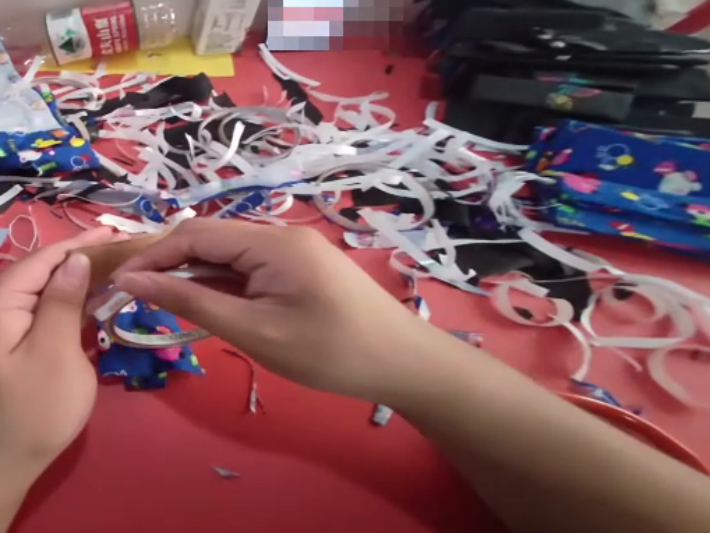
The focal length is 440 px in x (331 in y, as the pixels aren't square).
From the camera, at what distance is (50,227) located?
271 millimetres

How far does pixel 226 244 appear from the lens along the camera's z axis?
188 mm

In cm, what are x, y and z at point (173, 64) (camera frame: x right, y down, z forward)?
(-15.0, -27.6, 41.9)

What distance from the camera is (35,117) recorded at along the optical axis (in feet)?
0.959

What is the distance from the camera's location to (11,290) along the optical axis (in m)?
0.155

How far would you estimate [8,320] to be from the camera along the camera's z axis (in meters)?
0.148

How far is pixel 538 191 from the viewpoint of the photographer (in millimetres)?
458

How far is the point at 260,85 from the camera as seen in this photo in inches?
17.33

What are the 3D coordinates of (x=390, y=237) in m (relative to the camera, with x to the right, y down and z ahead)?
(0.024, -0.027, 0.378)

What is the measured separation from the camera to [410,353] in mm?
202

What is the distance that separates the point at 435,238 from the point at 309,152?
0.385ft

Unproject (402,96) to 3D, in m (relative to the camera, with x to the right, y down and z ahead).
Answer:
(0.049, -0.216, 0.501)

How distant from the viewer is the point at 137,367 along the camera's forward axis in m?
0.246
